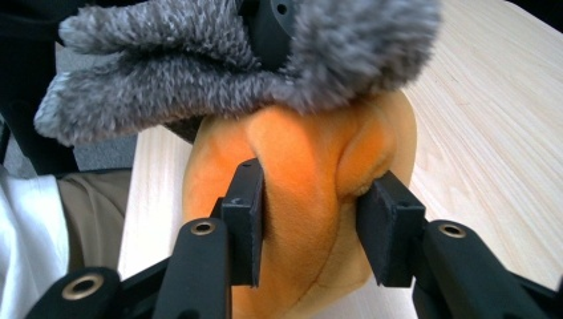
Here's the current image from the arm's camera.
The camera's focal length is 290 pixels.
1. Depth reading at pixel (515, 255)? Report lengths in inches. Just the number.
7.9
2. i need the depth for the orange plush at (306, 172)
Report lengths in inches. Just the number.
3.3
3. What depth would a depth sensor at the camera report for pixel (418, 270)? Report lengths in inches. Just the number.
2.7
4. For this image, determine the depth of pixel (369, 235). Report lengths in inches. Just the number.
3.3
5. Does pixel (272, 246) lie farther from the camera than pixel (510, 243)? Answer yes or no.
no
